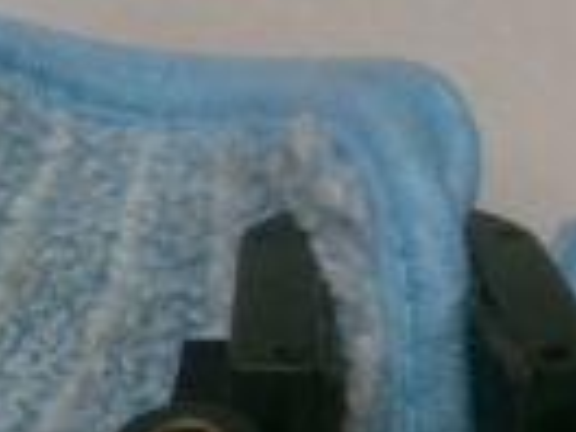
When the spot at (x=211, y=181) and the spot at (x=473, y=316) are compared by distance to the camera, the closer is the spot at (x=473, y=316).
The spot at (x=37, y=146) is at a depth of 13 cm.
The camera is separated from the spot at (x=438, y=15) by 20 cm.
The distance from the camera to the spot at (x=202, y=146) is 13 cm.
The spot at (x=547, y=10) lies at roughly 20 cm from the camera.
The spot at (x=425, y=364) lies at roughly 9 cm from the camera.
